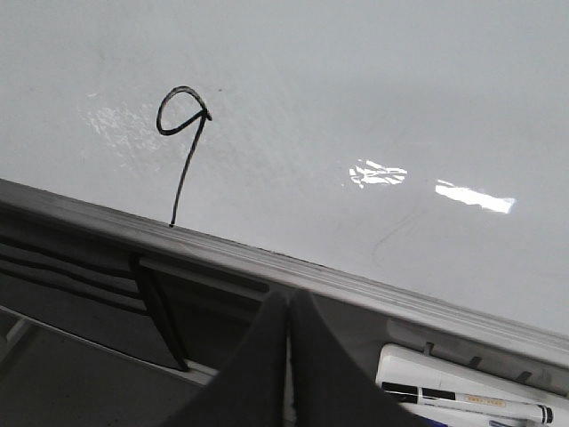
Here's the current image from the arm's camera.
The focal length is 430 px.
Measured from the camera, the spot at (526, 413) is 37.6 centimetres away.
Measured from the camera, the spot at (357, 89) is 27.6 centimetres away.
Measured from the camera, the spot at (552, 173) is 25.1 centimetres away.
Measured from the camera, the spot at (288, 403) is 9.8 centimetres away.
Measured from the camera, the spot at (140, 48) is 31.6 centimetres away.
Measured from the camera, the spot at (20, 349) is 113.1 centimetres away.
